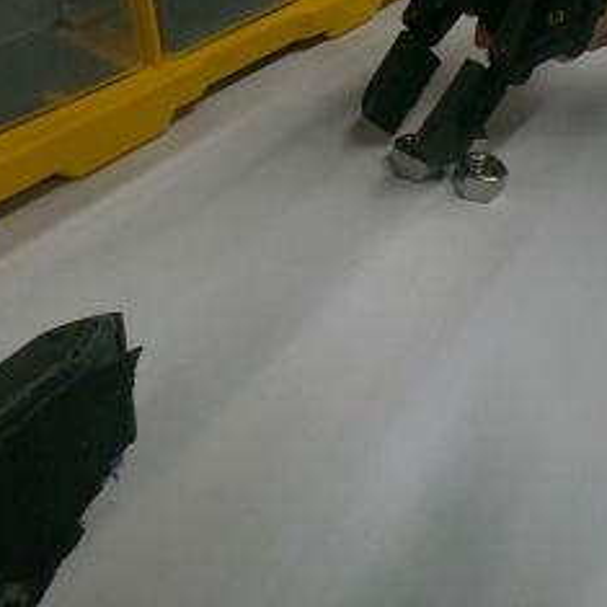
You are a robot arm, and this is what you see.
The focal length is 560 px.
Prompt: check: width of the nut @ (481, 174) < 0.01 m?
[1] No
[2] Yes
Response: [1]

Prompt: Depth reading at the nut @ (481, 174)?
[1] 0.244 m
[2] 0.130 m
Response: [1]

